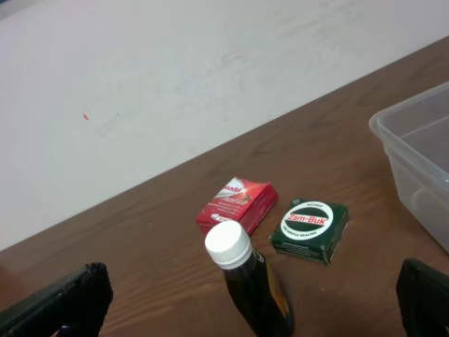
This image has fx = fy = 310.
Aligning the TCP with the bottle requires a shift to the right.
